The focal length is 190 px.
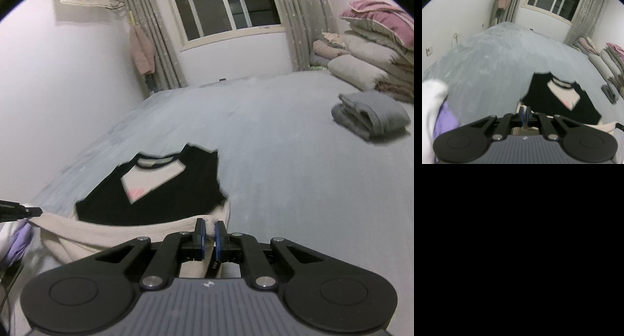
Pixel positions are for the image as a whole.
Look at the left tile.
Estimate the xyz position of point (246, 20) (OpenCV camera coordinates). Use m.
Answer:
(0.458, -1.960, 1.725)

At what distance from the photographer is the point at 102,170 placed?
0.520m

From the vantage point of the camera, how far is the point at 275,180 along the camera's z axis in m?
0.297

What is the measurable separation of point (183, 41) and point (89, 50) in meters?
1.180

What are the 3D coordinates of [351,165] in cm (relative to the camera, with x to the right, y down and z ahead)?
(24.8, -2.4, 26.9)

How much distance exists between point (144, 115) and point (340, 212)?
1.002 m

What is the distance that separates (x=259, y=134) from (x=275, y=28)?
2.137 meters

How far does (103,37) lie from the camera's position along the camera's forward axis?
1454mm

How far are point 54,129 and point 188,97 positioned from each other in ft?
3.573

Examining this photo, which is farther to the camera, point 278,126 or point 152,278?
point 278,126

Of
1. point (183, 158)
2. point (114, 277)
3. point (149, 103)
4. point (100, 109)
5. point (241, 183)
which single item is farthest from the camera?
point (100, 109)

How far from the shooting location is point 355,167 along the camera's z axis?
26.4 cm

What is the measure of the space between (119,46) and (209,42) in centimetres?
110.0

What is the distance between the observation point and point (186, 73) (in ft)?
7.097

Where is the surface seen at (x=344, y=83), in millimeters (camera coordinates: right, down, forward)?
(690, -497, 719)

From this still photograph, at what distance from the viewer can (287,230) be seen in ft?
0.708

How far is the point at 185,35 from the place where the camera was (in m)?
1.939

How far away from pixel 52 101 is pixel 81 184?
47.61 inches

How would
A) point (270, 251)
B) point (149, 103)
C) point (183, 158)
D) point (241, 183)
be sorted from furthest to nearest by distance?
point (149, 103) → point (183, 158) → point (241, 183) → point (270, 251)

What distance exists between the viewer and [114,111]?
5.864 feet

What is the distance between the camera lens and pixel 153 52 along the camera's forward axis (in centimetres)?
183.3

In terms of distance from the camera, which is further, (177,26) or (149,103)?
(177,26)
